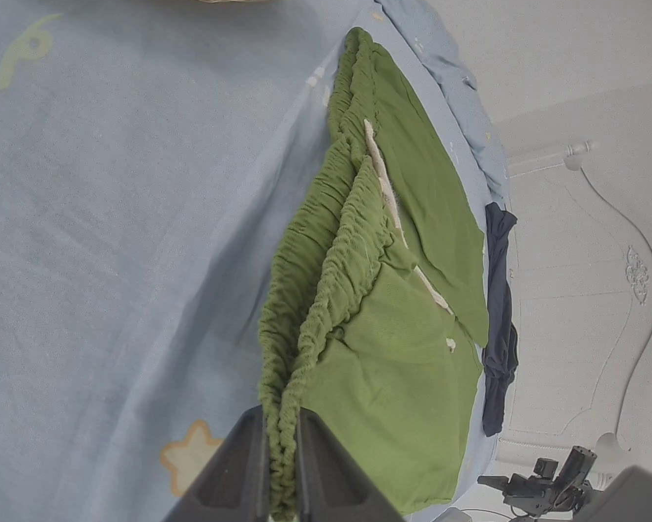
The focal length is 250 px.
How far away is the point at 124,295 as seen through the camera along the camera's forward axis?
0.250 feet

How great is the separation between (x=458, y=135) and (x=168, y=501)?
791 mm

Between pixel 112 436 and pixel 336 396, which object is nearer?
pixel 112 436

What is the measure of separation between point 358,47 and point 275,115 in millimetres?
155

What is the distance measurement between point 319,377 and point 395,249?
0.291ft

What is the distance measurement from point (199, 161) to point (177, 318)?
73 mm

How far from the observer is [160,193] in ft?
0.300

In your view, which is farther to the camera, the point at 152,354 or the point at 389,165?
the point at 389,165

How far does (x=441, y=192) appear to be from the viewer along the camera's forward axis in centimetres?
30.8

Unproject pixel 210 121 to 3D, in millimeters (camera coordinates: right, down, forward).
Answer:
(-56, -73, 113)

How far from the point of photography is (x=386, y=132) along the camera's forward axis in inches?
8.31

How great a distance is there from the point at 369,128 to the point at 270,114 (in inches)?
2.88

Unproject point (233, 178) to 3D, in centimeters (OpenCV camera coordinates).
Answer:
(-4.5, -4.1, 11.8)

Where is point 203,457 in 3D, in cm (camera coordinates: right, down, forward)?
(-5.2, 8.9, 8.7)

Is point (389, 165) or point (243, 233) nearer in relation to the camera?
point (243, 233)

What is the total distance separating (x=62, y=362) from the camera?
5.5 centimetres

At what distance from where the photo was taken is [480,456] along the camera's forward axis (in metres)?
0.533

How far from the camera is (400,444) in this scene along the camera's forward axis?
16.6cm

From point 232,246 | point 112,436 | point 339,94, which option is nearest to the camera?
point 112,436

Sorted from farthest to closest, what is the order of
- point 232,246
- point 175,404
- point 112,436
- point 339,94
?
point 339,94
point 232,246
point 175,404
point 112,436

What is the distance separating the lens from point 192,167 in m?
0.103

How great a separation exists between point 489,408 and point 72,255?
75.8 cm

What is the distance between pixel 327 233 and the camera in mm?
131
